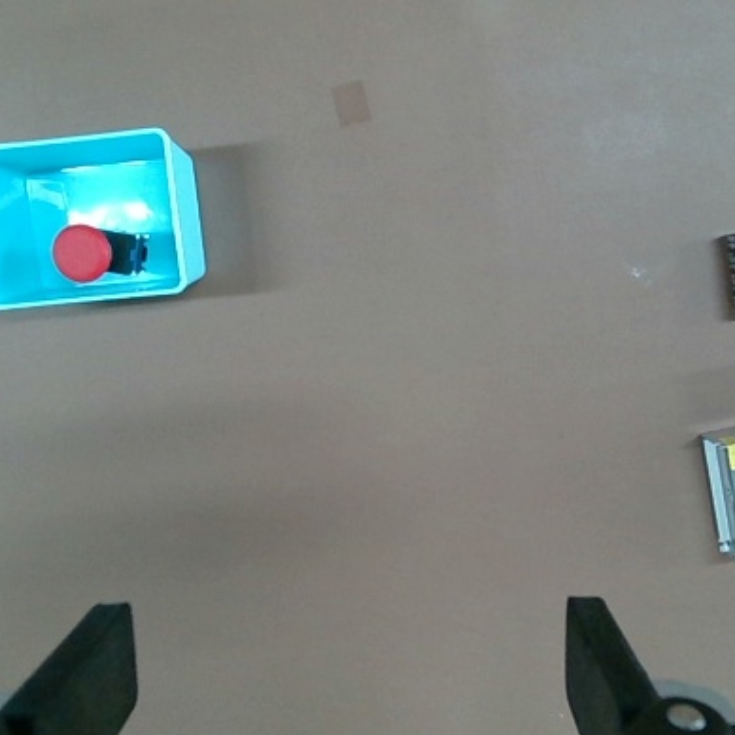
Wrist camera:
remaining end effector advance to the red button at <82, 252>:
32 centimetres.
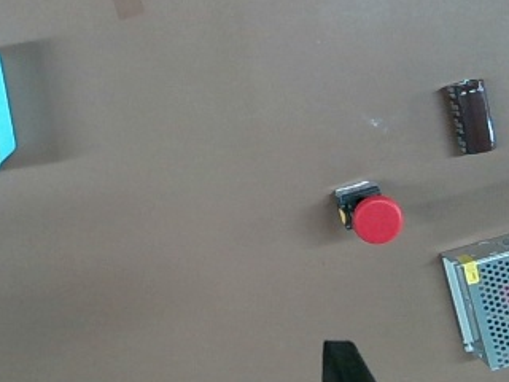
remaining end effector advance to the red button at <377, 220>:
32 centimetres.
